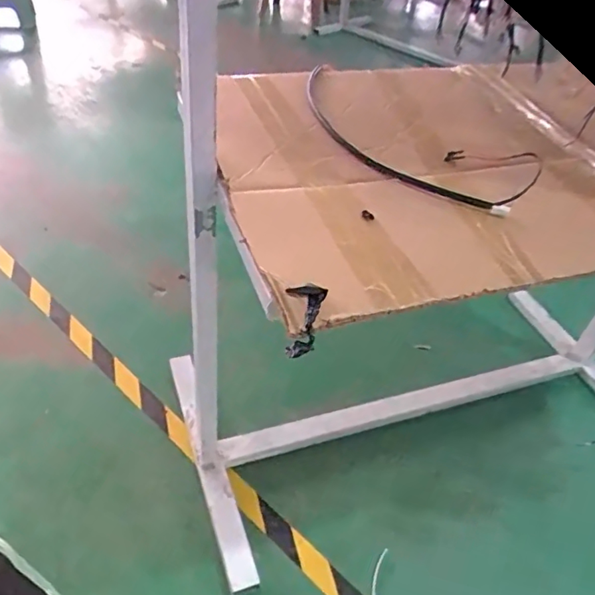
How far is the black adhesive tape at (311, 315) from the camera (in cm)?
45.1
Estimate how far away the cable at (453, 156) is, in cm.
69.5
